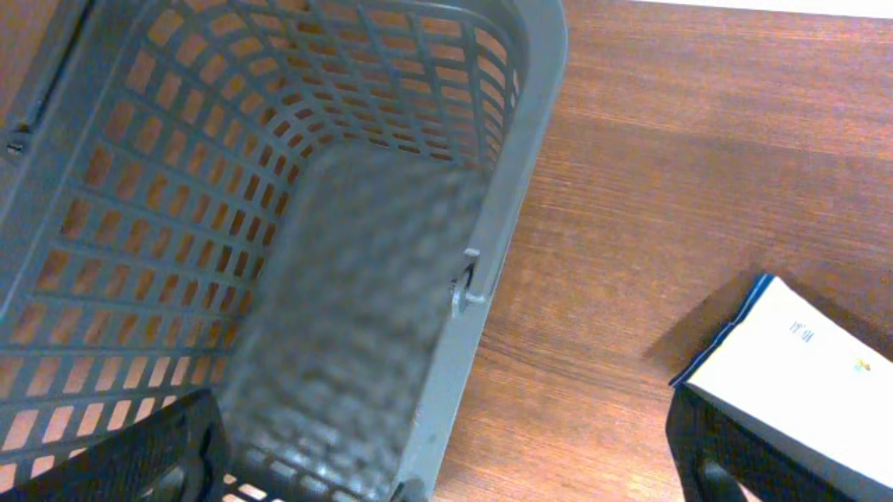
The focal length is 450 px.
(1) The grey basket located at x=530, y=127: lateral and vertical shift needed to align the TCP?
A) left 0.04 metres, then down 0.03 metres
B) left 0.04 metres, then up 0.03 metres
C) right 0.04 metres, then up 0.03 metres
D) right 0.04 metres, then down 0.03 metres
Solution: C
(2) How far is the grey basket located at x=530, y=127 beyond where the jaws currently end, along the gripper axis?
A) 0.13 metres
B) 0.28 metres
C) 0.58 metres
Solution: A
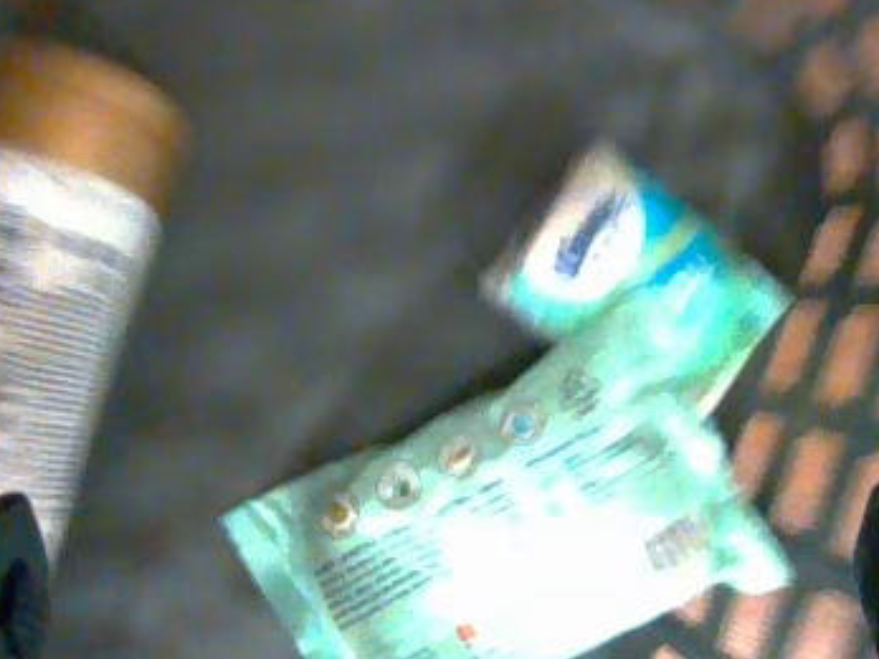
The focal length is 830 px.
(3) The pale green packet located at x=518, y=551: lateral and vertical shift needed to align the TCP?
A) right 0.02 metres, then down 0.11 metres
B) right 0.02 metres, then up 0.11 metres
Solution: A
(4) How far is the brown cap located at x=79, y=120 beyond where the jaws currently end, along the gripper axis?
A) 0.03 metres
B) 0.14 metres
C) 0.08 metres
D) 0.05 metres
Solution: B
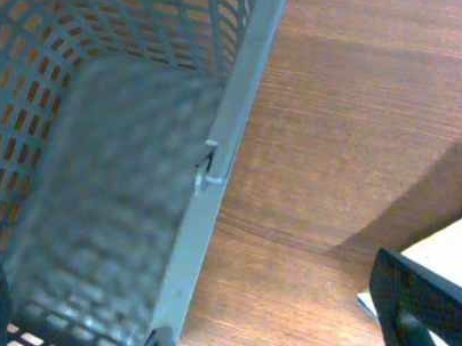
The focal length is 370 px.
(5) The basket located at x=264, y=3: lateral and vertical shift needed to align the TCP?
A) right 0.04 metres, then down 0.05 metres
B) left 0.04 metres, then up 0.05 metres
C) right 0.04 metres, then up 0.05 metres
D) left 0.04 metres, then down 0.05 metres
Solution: C
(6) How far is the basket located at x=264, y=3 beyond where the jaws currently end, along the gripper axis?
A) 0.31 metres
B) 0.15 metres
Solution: B
